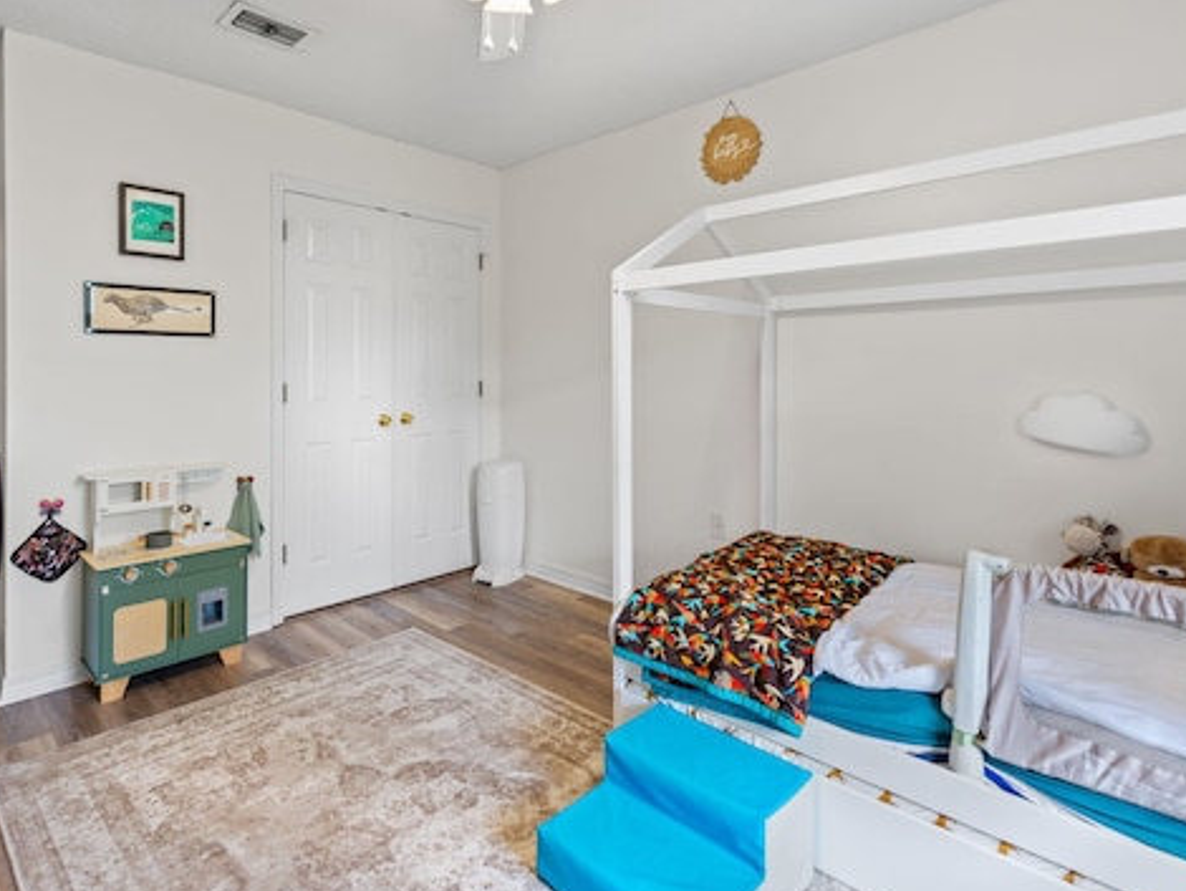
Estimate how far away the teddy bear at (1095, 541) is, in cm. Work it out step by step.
Edges: (1062, 566), (1128, 566)
Real size: about 20.3 cm
Size in the image = 1128 - 1062 = 66 px
Focal length: about 680 px
Depth = focal length * real size / size in the image = 680 * 20.3 / 66 = 209.2 cm
